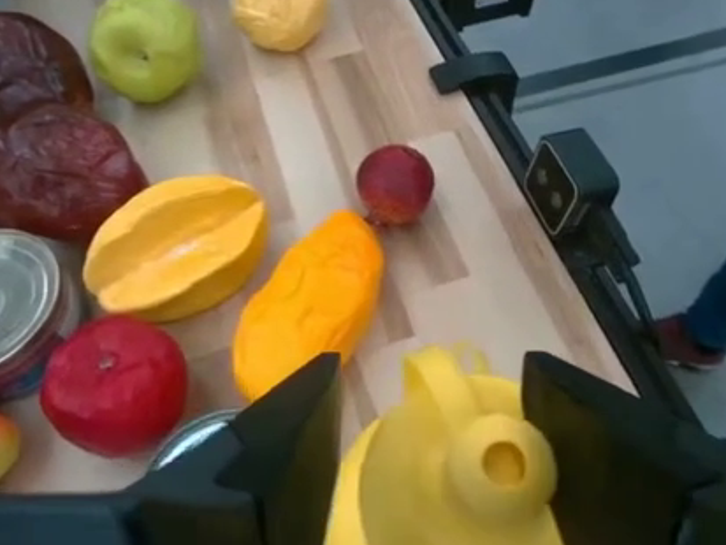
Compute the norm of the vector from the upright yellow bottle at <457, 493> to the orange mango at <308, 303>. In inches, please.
7.6 in.
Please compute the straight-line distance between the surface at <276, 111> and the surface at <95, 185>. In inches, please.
5.6 in.
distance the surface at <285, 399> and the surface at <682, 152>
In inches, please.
63.0 in.
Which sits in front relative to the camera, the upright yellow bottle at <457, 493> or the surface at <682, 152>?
The upright yellow bottle at <457, 493>.
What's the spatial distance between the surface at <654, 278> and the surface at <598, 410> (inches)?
52.1 in.
